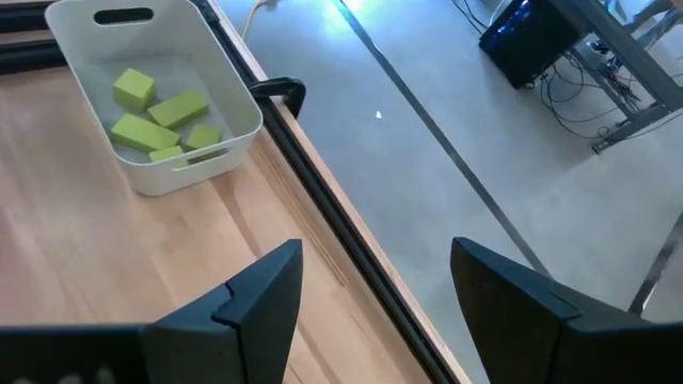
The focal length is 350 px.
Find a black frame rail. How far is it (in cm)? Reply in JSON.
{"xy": [34, 54], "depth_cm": 36.1}
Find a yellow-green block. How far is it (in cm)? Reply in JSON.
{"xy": [186, 106], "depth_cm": 40.1}
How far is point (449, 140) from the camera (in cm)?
190.4
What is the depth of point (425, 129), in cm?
187.0
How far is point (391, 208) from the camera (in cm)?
155.6
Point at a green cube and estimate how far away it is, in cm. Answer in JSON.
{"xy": [136, 132], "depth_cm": 36.0}
